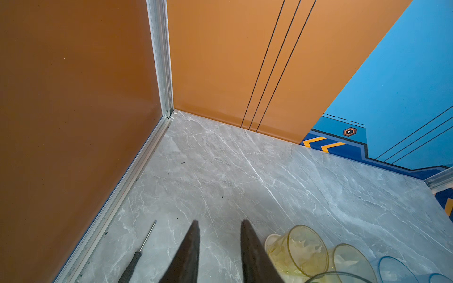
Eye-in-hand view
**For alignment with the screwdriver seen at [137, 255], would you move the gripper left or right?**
Left

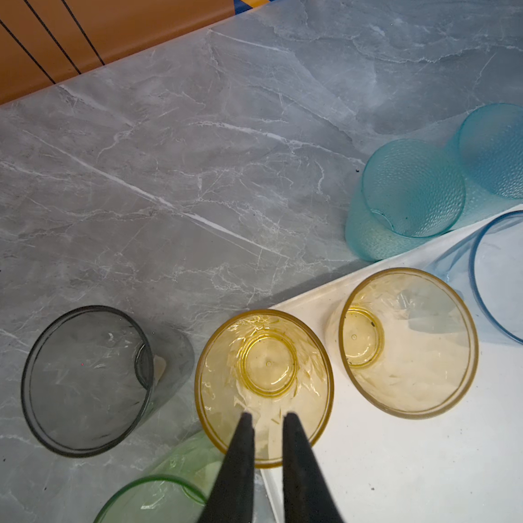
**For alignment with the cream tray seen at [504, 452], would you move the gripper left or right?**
Right

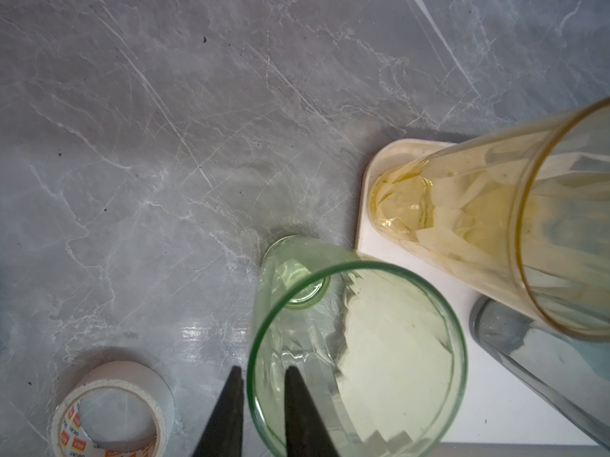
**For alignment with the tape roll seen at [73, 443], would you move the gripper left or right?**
Left

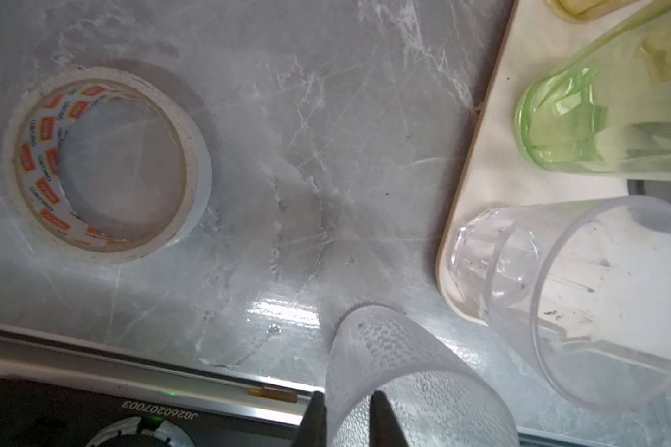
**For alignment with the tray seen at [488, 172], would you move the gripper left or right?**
Right

